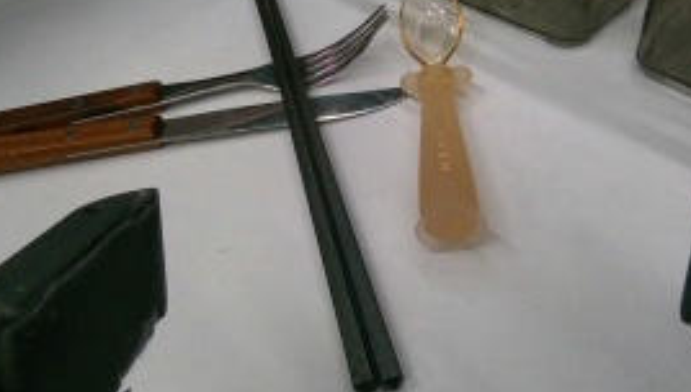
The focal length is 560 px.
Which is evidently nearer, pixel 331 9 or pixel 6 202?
pixel 6 202

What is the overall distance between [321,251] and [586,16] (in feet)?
0.452

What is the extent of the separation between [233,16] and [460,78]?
0.141m

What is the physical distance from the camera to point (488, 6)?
24.0 centimetres

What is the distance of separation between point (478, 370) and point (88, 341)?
0.106 meters

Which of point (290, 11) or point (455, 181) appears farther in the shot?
point (290, 11)

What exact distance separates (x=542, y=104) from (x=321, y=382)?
127mm

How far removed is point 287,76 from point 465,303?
127 millimetres

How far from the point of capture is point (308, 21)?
273 millimetres

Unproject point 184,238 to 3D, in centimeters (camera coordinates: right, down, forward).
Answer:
(-5.6, 1.5, 19.8)

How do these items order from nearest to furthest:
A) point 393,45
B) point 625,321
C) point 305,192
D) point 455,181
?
1. point 625,321
2. point 455,181
3. point 305,192
4. point 393,45

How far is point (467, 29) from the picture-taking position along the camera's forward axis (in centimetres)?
24.3

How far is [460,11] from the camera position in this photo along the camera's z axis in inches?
9.45

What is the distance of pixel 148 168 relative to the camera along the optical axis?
0.225 meters

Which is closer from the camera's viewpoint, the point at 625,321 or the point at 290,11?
the point at 625,321

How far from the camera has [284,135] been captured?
0.727ft

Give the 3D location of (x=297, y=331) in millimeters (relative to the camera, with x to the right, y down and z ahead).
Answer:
(-14, 39, 166)

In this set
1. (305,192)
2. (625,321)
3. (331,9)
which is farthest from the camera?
(331,9)

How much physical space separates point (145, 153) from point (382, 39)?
0.373 feet

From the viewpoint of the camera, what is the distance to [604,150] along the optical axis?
0.184 m

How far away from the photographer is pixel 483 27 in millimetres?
241

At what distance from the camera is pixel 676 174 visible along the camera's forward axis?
0.173m

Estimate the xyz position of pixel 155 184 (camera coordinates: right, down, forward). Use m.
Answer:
(-0.073, -0.005, 0.219)
